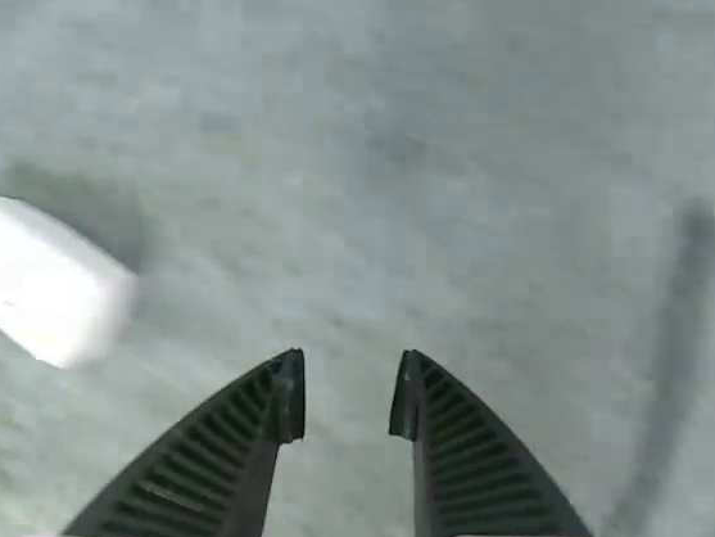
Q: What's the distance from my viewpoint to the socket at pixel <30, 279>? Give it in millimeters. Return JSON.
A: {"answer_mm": 175}
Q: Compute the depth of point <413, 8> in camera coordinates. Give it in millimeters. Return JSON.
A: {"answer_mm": 181}
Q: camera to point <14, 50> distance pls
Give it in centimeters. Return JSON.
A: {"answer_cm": 17.8}
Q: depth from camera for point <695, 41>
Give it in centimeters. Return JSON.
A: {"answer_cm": 18.7}
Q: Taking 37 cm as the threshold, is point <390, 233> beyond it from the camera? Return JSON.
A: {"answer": false}
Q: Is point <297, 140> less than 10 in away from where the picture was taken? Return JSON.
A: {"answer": true}
